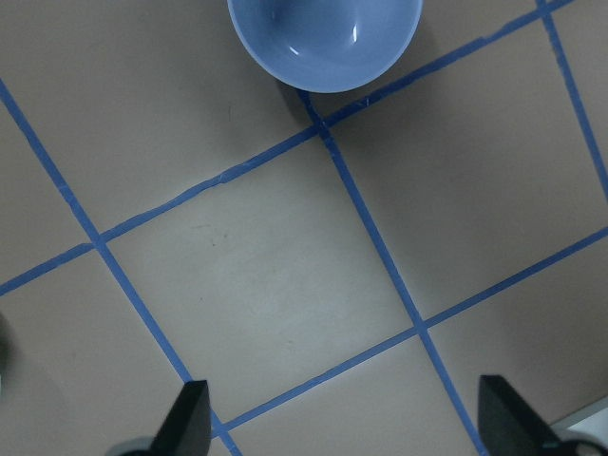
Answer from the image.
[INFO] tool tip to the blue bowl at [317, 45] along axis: 25.9 centimeters.
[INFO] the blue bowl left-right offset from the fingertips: 0.4 centimeters left.
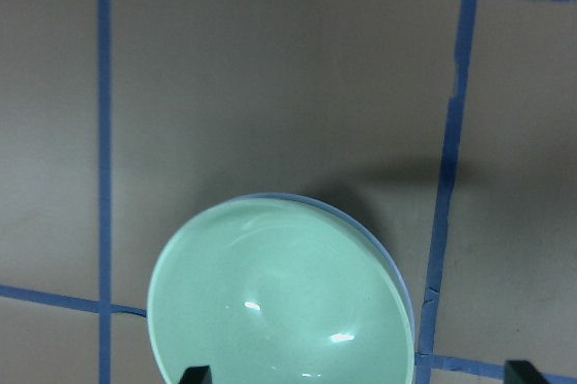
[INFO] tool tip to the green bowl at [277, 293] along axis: 16.4 centimeters.
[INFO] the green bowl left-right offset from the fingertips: 4.1 centimeters left.
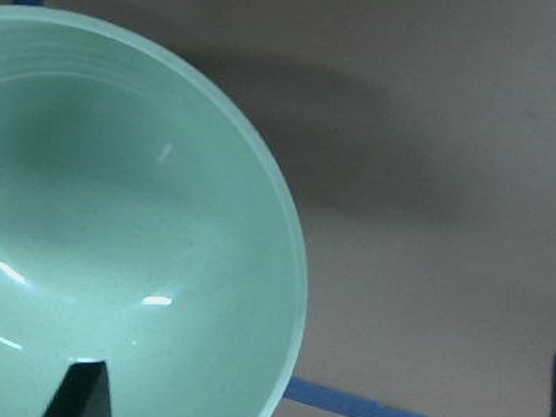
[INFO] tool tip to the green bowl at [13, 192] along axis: 7.6 centimeters.
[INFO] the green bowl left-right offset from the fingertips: 9.6 centimeters left.
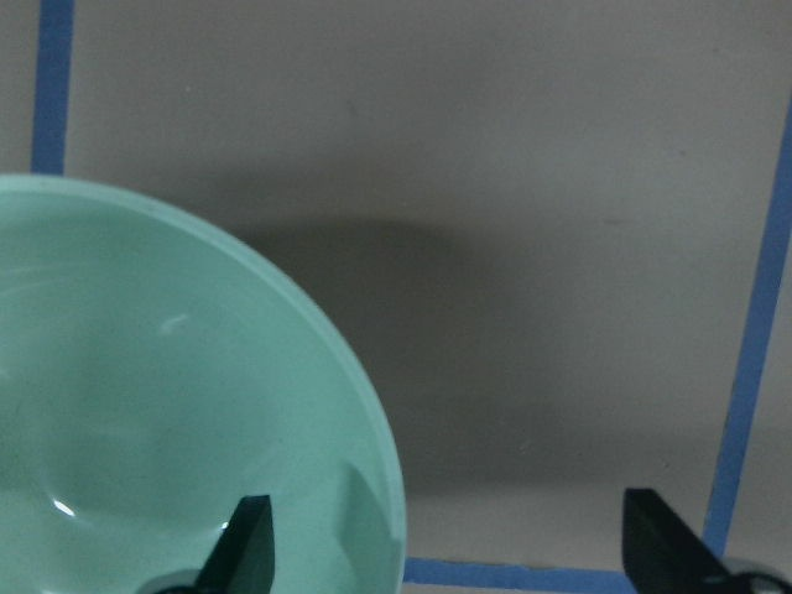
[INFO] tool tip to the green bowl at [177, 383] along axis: 1.8 centimeters.
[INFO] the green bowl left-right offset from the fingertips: 8.0 centimeters left.
